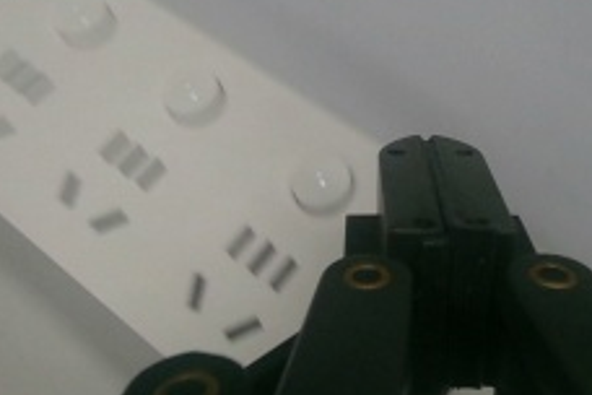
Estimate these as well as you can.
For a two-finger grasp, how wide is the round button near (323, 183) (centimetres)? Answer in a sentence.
Edge to edge, the round button near (323, 183) spans 1.3 centimetres.
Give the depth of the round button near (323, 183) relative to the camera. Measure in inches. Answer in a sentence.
Looking through the camera, the round button near (323, 183) is about 5.0 inches away.
